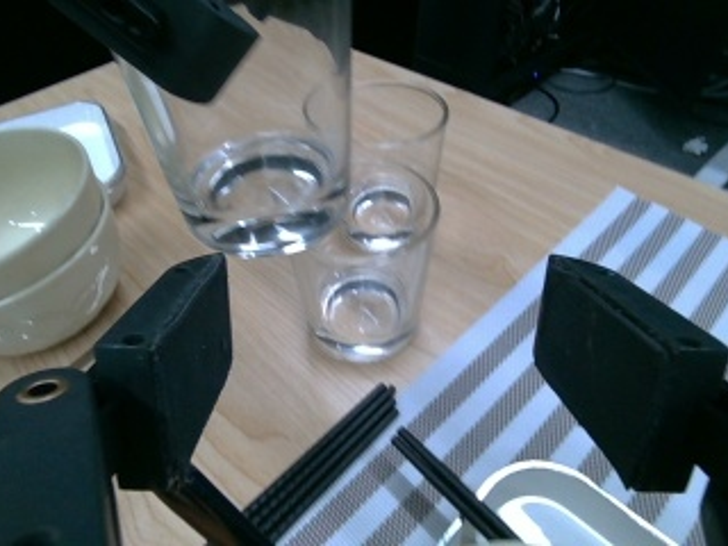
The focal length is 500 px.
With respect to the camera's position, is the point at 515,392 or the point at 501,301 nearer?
the point at 515,392

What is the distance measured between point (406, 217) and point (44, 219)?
21.6 cm

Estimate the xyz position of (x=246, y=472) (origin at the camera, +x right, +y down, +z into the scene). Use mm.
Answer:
(-55, 93, 228)

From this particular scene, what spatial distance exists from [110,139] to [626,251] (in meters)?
0.385

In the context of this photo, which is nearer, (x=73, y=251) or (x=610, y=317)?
(x=610, y=317)

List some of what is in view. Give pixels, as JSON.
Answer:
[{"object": "held glass", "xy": [255, 171]}]

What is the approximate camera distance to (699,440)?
0.220 ft

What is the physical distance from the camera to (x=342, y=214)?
0.586ft

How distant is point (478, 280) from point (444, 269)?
22 millimetres

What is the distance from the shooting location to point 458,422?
24.2 centimetres

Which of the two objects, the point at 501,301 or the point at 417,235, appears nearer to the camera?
the point at 417,235

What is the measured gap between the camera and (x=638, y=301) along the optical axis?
77mm

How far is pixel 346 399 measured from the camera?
25.2 centimetres

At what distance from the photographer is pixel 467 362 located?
0.265 meters

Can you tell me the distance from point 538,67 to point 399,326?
5.499 feet

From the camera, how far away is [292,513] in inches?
8.41

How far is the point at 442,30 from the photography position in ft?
4.797

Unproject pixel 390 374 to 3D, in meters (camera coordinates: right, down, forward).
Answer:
(0.014, 0.053, 0.262)
